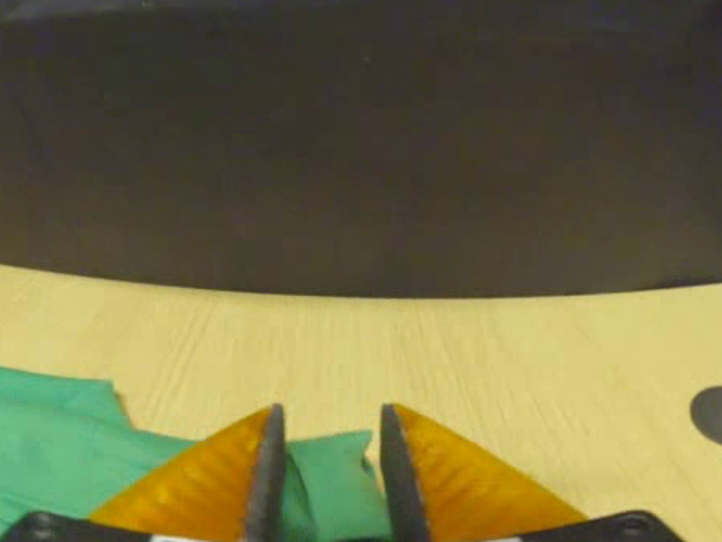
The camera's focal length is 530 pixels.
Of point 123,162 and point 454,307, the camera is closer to point 123,162.
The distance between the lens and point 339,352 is 27 centimetres.
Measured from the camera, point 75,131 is 22 centimetres away.
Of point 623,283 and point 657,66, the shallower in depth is point 657,66.
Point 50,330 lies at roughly 25 centimetres from the camera.
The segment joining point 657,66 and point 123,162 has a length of 27 centimetres.
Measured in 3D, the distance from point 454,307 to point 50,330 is 24 centimetres.
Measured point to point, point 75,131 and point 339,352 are 19 centimetres apart.
